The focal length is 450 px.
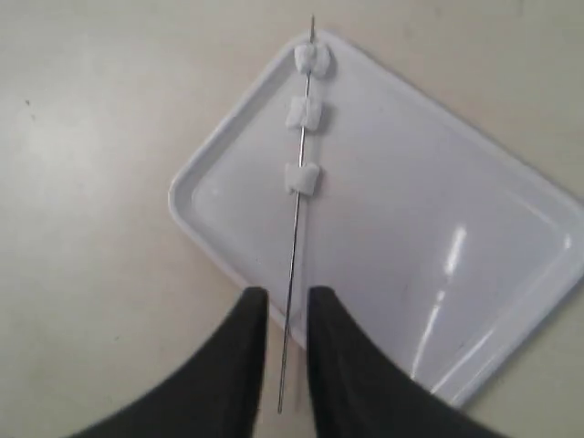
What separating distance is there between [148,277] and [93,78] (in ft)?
0.60

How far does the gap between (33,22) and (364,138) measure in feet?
1.08

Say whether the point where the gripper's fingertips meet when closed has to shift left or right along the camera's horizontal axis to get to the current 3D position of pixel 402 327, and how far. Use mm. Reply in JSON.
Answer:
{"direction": "right", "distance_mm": 77}

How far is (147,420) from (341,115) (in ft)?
0.97

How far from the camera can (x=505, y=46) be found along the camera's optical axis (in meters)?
0.32

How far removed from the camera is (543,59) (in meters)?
0.31

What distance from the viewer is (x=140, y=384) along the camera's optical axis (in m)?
0.35

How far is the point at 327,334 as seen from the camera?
0.300 ft

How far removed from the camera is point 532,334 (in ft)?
0.95

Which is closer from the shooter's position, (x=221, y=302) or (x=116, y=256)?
(x=221, y=302)

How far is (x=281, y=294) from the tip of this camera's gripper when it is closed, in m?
0.21

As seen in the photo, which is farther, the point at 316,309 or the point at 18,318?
the point at 18,318

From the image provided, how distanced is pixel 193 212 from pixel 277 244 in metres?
0.07

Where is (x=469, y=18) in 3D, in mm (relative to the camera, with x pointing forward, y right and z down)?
(325, 128, -130)

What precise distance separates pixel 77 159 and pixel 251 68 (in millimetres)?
170

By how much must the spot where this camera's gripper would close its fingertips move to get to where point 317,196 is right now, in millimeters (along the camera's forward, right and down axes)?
(213, 20, -35)

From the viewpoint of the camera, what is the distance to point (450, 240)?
30.6 cm

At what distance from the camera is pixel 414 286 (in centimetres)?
30.9

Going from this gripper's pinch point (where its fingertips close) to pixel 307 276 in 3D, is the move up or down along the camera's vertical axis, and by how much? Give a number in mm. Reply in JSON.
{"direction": "down", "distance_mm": 24}

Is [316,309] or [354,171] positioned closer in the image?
[316,309]

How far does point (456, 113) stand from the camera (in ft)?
1.04

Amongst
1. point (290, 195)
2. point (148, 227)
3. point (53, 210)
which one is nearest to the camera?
point (290, 195)

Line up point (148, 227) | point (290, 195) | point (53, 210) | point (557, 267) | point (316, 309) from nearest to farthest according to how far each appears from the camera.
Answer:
point (316, 309) < point (557, 267) < point (290, 195) < point (148, 227) < point (53, 210)

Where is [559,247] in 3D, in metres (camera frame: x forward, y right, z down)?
(0.288, 0.171, 0.030)

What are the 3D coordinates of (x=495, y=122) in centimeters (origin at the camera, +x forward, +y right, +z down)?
(31.1, 14.1, -5.3)

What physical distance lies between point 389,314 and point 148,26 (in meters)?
0.31

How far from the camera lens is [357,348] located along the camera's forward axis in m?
0.09
